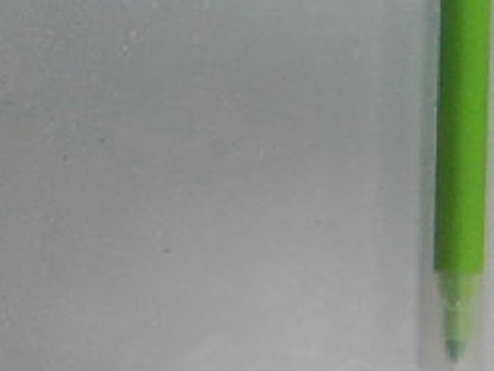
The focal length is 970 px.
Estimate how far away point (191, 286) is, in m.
0.295
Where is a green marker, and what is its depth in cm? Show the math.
Location: (461, 118)
Endpoints: (436, 155), (489, 157)
Apparent span = sqrt((489 - 436)**2 + (157 - 155)**2) = 53 px
True span ~ 1.6 cm
Distance = focal length * true span / apparent span = 970 * 1.6 / 53 = 29.3 cm
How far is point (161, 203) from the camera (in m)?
0.295
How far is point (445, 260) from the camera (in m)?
0.288
